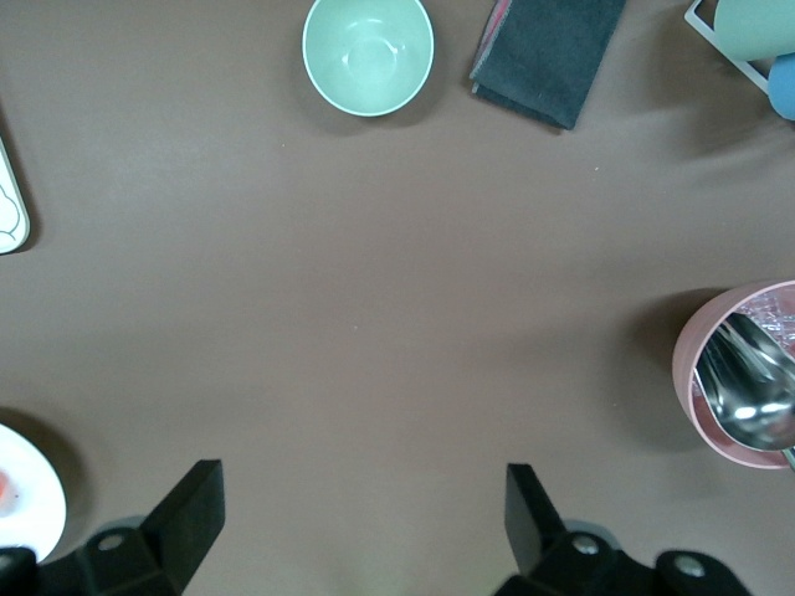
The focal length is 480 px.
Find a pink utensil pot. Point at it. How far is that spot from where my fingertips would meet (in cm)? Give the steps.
Where the fingertips would meet: at (369, 475), depth ≈ 16.4 cm
Pink utensil pot: at (696, 374), depth ≈ 50.8 cm
Ahead = object depth − fingertip depth = 50.8 − 16.4 = 34.4 cm
Right of the fingertips ≈ 32.6 cm
Down from the fingertips ≈ 2.0 cm
Total distance = √(ahead² + right² + down²) = √(34.4² + 32.6² + 2.0²) = 47.4 cm
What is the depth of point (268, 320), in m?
0.552
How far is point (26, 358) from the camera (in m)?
0.564
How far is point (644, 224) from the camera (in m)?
0.525
